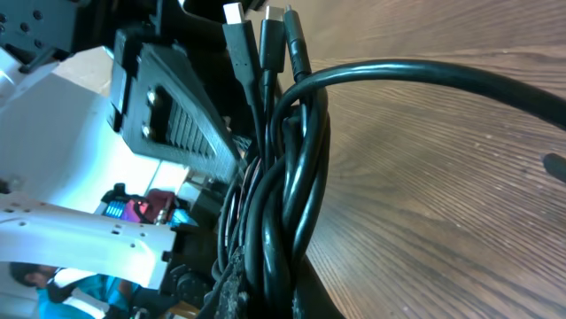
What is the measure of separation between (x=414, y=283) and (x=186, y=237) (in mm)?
260

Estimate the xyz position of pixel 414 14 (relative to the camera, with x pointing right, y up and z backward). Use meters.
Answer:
(0.197, 0.217, -0.427)

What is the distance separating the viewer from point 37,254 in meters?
0.310

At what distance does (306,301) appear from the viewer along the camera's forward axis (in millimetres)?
62

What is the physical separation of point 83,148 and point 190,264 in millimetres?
4151

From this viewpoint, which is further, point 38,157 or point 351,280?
point 38,157

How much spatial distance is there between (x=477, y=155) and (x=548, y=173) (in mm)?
54

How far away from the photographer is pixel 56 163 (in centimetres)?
361.8

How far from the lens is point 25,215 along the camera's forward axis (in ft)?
0.997

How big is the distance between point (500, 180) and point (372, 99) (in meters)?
0.235

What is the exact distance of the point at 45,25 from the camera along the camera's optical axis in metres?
0.198

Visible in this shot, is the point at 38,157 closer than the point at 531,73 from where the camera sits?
No

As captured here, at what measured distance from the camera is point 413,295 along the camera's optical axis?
243mm

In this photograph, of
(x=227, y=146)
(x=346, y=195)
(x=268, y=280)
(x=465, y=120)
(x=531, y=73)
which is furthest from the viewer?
(x=346, y=195)

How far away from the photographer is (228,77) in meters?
0.194

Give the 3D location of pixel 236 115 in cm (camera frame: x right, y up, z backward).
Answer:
(-3.4, 3.2, -21.1)

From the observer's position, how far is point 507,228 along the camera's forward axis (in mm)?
204

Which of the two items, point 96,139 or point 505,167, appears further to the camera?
point 96,139

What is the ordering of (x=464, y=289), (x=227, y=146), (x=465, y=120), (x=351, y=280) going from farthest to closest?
(x=351, y=280) > (x=465, y=120) > (x=464, y=289) > (x=227, y=146)

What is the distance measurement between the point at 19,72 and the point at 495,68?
40.6 centimetres

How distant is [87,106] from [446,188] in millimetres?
4297

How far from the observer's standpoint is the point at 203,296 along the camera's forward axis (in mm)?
341

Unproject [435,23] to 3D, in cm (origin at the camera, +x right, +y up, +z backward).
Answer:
(20.1, 17.9, -37.6)
